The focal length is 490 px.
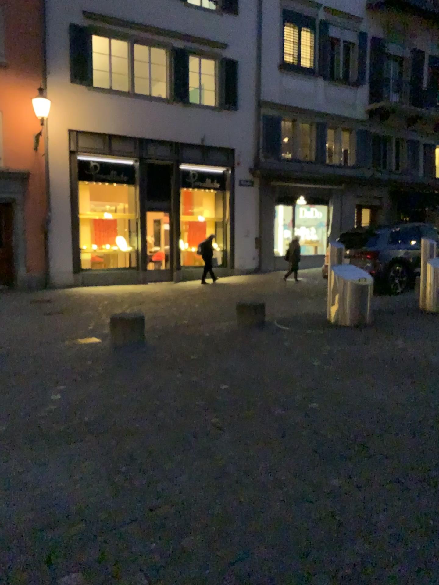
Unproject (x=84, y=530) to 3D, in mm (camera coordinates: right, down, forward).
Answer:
(-626, 1141, 2289)

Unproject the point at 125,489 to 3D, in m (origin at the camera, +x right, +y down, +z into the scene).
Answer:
(-0.51, 1.11, 2.68)

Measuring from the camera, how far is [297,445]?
126 inches

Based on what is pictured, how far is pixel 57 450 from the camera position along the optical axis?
3234mm

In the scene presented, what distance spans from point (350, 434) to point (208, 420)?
1.06m

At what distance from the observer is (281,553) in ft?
6.82

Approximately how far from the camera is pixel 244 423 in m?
3.68

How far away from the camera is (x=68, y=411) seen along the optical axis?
13.2ft

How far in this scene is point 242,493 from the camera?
2590mm

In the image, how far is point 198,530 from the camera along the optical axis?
227cm

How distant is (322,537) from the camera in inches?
86.2

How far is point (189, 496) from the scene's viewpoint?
8.46ft

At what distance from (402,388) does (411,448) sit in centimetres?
126

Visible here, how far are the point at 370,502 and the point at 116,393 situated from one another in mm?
2687

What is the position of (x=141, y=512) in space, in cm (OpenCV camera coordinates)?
(-38, 112, 244)
